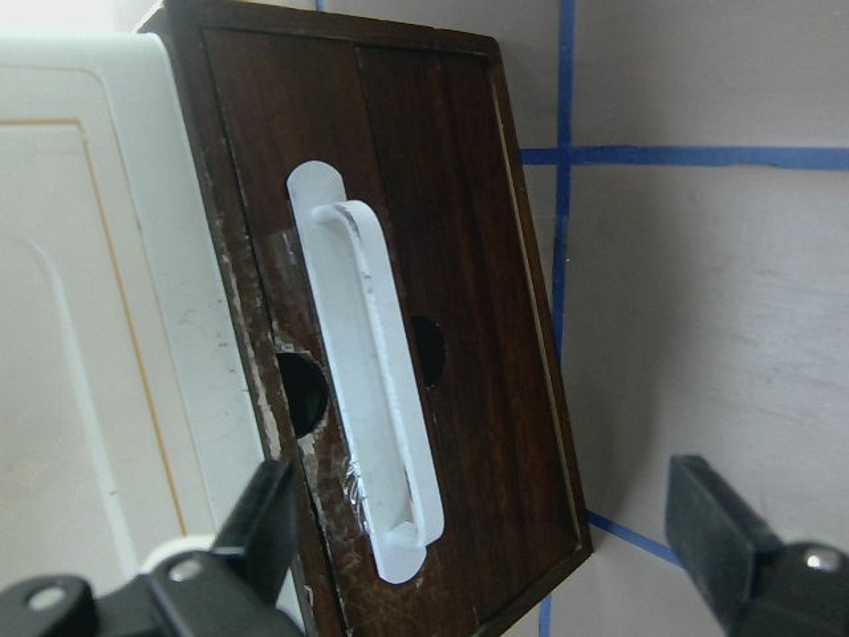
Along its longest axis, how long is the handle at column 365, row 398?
about 20.1 cm
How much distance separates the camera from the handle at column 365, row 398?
about 28.6 cm
